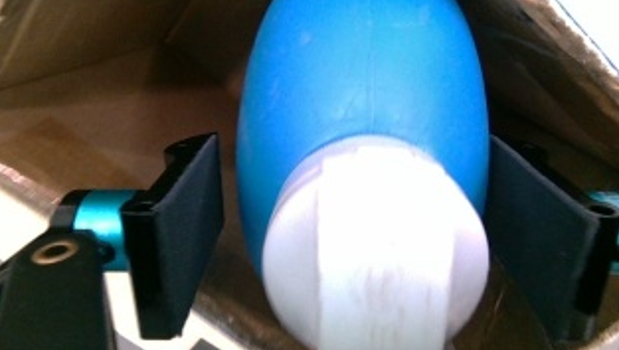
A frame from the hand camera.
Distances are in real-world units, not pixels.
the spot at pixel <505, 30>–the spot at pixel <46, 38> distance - 4.2 inches
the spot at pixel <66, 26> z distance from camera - 4.4 inches
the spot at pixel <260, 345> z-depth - 4.2 inches
